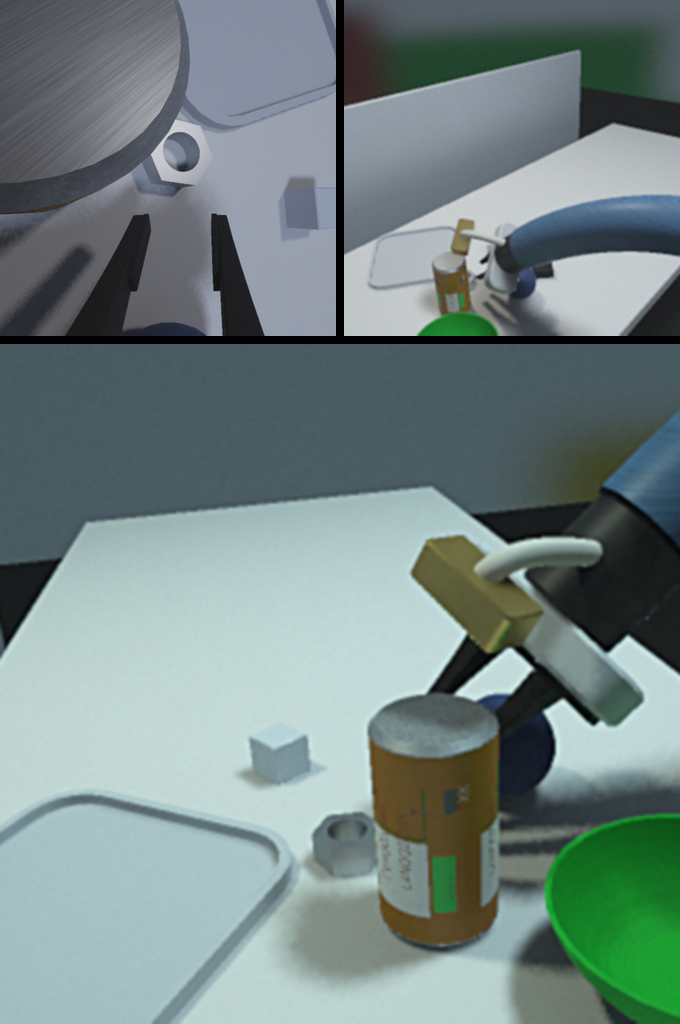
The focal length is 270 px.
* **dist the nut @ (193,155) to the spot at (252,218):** 72 mm
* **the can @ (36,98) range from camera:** 42 mm
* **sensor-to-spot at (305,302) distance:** 210 mm
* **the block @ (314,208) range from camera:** 189 mm
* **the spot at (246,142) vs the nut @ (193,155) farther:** The spot at (246,142)
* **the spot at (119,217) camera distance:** 165 mm
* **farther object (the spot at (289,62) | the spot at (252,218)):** The spot at (289,62)
